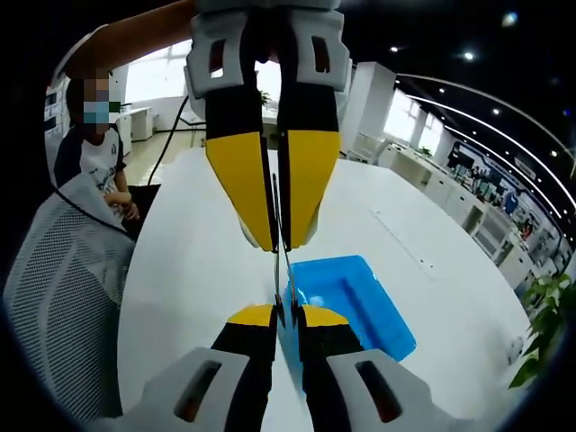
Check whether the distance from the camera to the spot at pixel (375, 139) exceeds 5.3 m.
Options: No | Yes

No

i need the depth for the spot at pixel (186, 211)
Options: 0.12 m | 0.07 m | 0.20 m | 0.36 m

0.36 m

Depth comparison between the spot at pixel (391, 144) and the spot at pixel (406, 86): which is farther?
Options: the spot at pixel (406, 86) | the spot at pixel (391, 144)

the spot at pixel (406, 86)

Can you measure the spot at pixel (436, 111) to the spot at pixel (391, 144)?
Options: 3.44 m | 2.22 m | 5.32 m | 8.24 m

3.44 m

